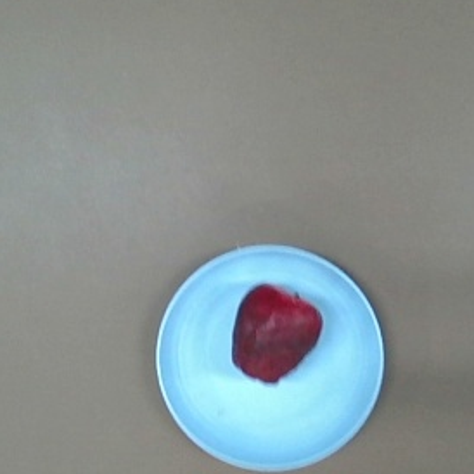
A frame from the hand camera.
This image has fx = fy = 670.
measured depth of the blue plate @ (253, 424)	62 centimeters
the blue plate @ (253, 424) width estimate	20 centimeters
